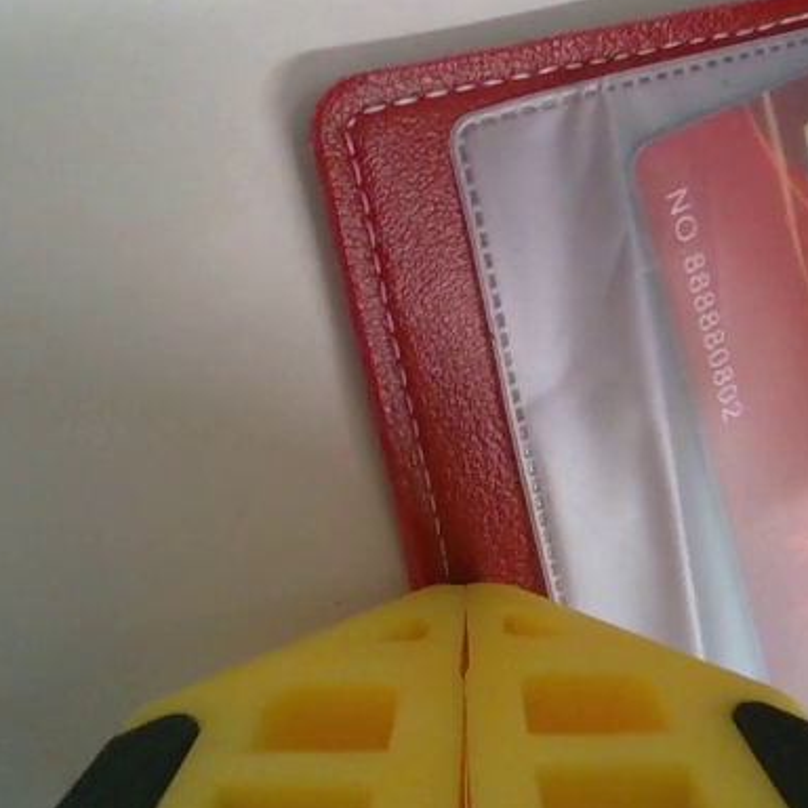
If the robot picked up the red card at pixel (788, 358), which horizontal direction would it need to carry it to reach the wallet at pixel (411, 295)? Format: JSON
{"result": "left"}
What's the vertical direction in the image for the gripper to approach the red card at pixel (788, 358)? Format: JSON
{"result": "up"}
